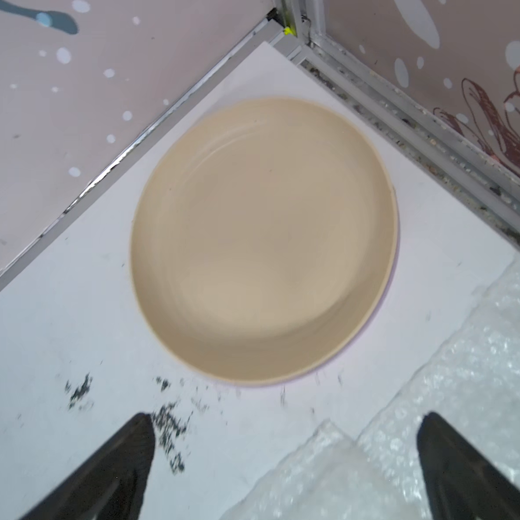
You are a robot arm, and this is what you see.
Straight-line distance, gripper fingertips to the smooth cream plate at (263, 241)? around 5.7 inches
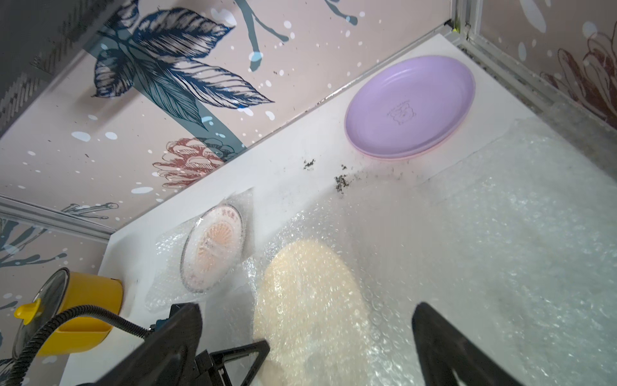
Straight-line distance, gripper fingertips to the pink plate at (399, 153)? around 11.4 inches
